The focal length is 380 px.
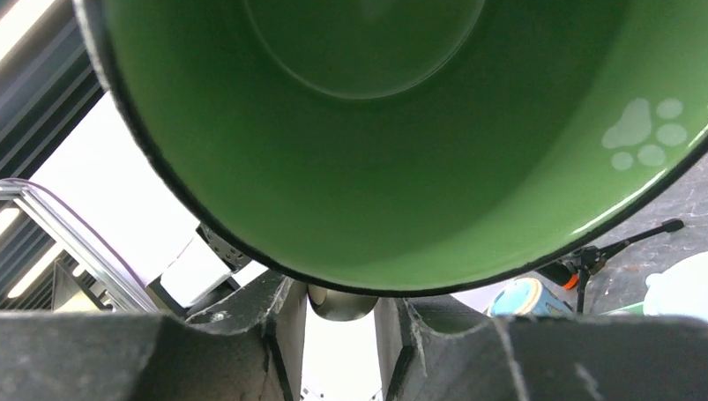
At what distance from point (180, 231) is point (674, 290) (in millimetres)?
870

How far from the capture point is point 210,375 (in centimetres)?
4.5

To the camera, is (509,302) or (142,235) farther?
(142,235)

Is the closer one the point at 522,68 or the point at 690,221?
the point at 522,68

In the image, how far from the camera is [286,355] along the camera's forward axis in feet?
0.254

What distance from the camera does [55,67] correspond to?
202.3 centimetres

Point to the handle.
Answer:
[341, 303]

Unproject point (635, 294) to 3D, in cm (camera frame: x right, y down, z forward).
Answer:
(36.4, 12.2, 49.7)

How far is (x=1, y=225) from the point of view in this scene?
2658mm

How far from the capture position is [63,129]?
2.106m

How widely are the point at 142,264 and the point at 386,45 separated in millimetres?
924

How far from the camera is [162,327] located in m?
0.034

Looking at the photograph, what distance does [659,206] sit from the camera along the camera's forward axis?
589 mm

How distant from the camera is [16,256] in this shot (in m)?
2.628

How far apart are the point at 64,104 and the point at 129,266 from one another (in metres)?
1.769

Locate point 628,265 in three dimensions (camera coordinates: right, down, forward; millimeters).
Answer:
(389, 93, 545)

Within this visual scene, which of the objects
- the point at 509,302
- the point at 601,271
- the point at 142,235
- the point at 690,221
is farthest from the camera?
the point at 142,235

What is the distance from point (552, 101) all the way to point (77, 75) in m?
2.617
